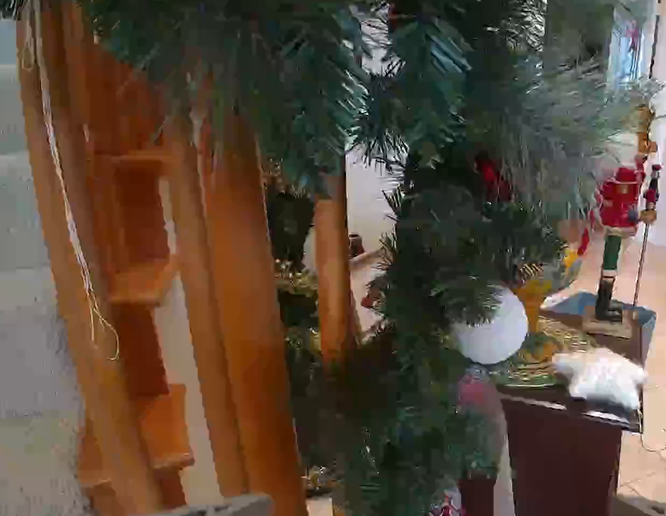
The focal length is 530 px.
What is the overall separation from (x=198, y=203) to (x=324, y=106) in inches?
5.27

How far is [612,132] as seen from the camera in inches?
12.93

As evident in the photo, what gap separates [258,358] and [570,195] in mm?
256

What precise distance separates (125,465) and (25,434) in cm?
44.9

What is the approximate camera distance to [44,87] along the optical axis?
0.391 metres

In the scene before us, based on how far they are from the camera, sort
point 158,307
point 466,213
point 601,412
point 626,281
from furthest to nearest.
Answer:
point 626,281
point 158,307
point 601,412
point 466,213

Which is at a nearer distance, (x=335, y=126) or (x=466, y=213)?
(x=335, y=126)

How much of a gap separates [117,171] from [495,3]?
31.23 inches

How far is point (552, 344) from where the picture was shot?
29.38 inches

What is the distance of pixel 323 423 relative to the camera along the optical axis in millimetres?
414

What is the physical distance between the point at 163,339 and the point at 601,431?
0.733 metres

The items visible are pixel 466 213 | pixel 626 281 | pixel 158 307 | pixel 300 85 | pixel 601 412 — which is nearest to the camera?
pixel 300 85

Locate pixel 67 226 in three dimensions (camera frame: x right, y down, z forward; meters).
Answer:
(-0.209, -0.028, 0.435)

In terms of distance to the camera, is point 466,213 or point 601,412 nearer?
point 466,213

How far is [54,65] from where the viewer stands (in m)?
0.383

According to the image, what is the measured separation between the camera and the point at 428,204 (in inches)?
14.89

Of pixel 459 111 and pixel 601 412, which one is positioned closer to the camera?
pixel 459 111

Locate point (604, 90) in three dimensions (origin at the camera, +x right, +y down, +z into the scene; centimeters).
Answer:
(17.6, -11.7, 33.5)

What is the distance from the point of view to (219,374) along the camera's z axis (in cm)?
40.2

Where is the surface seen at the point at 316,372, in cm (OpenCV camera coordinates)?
(-1.6, 9.2, 43.3)

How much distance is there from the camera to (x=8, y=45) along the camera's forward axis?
3.986 ft

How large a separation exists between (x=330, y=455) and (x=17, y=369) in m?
0.656

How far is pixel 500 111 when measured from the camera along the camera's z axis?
32.3 centimetres
